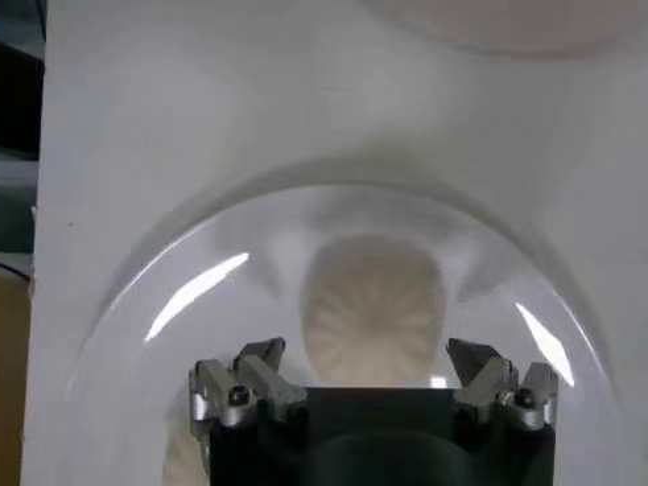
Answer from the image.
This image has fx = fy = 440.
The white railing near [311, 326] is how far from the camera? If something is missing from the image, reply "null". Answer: null
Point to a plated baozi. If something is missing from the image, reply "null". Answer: [371, 309]
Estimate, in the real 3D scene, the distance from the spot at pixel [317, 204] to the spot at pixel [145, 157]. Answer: It's about 11.7 cm.
